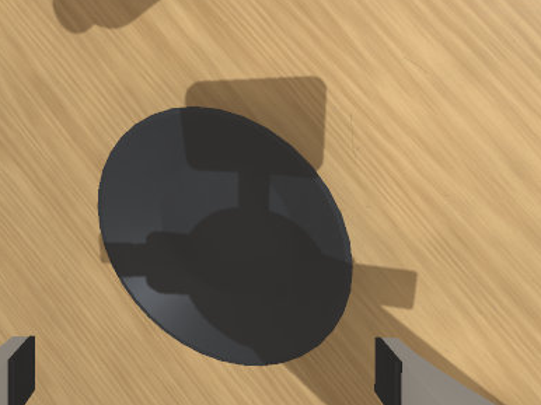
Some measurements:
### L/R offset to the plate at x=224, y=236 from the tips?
0.011 meters to the right

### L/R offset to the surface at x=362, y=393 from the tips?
0.085 meters to the right

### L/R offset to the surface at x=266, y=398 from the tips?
0.038 meters to the right

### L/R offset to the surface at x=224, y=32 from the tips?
0.010 meters to the right

